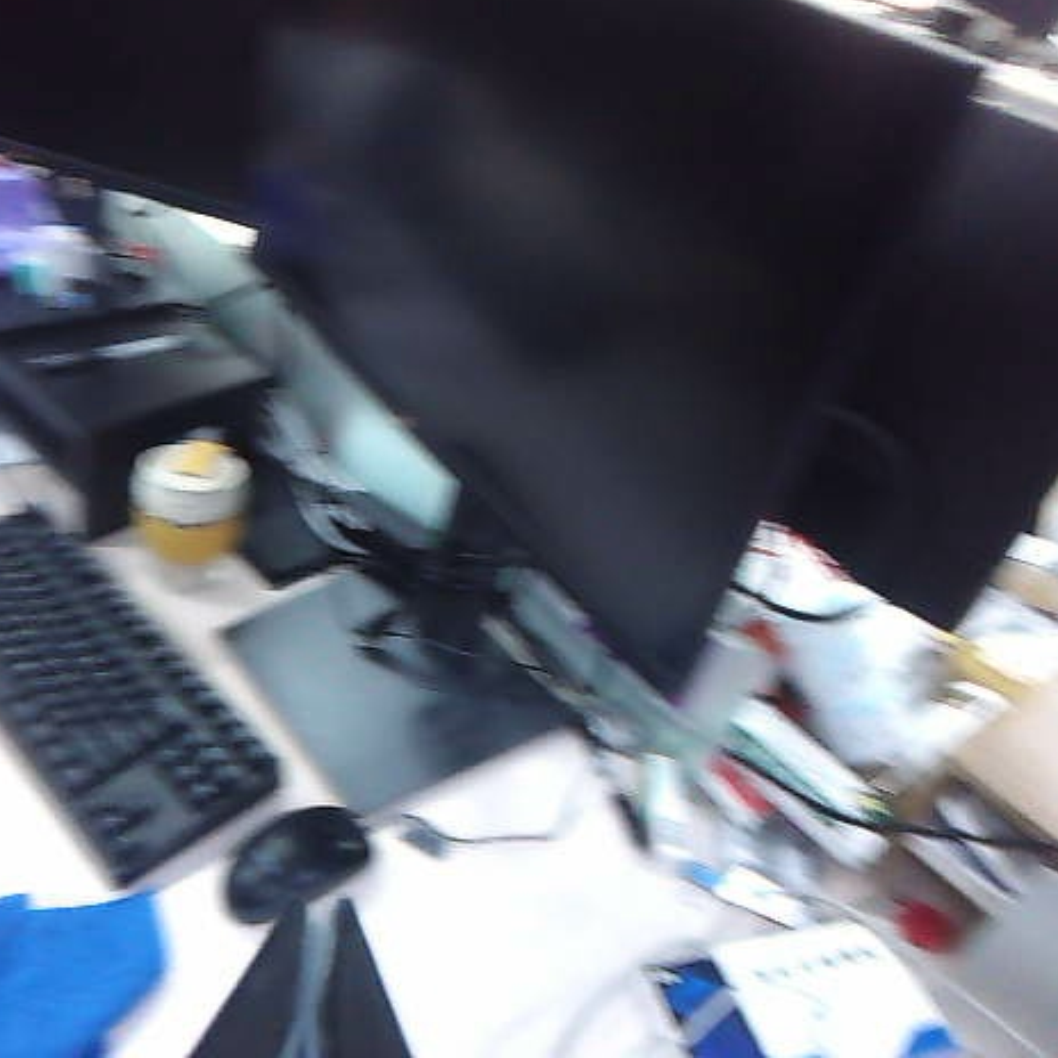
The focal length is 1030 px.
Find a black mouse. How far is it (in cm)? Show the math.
Pixel: (306, 851)
Edges: (226, 894), (362, 823)
Apparent size = sqrt((362 - 226)**2 + (894 - 823)**2) = 153 px
True size ~ 10.4 cm
Distance from the camera = focal length * true size / apparent size = 1030 * 10.4 / 153 = 70.0 cm
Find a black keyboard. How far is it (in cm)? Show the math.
Pixel: (144, 755)
Edges: (12, 733), (153, 629)
Apparent size = sqrt((153 - 12)**2 + (733 - 629)**2) = 175 px
True size ~ 12.8 cm
Distance from the camera = focal length * true size / apparent size = 1030 * 12.8 / 175 = 75.3 cm
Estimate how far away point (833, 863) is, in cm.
78.2
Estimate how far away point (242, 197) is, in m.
0.923
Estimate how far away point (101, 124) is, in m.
0.940
